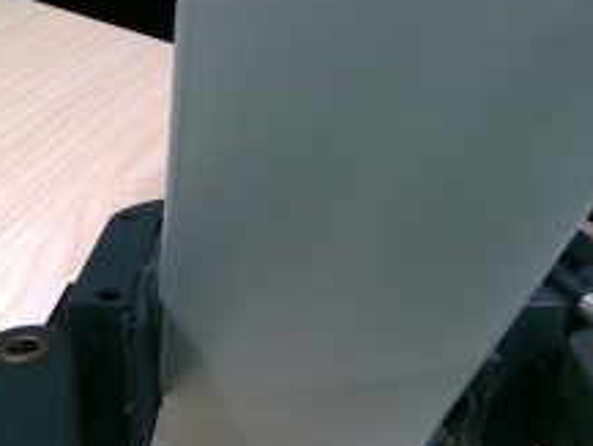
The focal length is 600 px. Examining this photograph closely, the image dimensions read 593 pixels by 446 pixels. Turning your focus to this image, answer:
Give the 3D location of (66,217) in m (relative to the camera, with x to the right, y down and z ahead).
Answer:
(-0.140, -0.003, 0.349)

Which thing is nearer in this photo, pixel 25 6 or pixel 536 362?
pixel 536 362

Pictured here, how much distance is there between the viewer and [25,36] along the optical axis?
0.517 meters

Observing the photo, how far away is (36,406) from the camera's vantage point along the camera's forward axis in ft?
0.194

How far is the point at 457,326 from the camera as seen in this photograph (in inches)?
2.89

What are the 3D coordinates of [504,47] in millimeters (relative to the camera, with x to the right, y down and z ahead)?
(18, -15, 53)

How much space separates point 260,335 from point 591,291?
12.0 centimetres

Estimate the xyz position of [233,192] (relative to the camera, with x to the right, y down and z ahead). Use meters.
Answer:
(-0.007, -0.003, 0.065)

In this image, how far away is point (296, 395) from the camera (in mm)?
84

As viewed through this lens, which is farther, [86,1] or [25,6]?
[86,1]

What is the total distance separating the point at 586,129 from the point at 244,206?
3.4 cm

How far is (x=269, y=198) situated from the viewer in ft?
0.213

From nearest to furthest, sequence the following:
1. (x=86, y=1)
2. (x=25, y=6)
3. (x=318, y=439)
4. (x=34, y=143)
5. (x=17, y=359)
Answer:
(x=17, y=359)
(x=318, y=439)
(x=34, y=143)
(x=25, y=6)
(x=86, y=1)

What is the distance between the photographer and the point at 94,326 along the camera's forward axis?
0.240 feet

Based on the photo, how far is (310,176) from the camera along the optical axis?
6.3 cm

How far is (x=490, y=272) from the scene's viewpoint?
0.068m

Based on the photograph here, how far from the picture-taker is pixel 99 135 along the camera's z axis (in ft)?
1.379

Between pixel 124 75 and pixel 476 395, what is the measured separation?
1.535ft

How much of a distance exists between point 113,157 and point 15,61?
0.529ft

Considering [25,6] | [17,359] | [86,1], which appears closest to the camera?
[17,359]

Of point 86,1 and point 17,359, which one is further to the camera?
point 86,1

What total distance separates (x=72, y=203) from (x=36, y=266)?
2.25 inches
